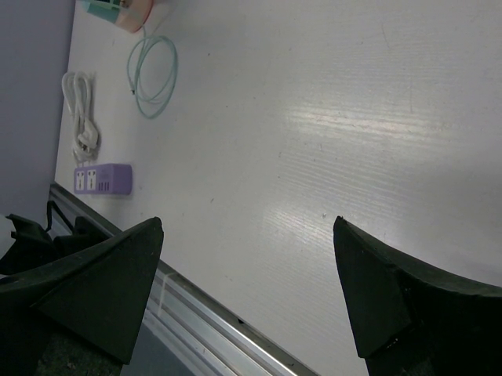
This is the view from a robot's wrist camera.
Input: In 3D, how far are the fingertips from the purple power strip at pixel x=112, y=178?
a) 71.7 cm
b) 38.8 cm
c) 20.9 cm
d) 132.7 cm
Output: b
